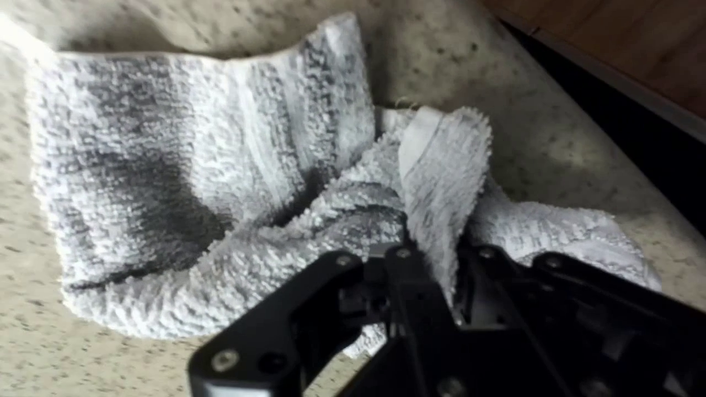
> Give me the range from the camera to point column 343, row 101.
About 6.0 inches
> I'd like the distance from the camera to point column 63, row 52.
About 5.6 inches
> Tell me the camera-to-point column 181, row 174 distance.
About 6.2 inches
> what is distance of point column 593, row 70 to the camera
About 22.1 inches
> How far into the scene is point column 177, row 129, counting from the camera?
About 5.9 inches
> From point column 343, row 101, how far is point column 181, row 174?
About 2.7 inches
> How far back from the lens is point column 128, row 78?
About 5.4 inches
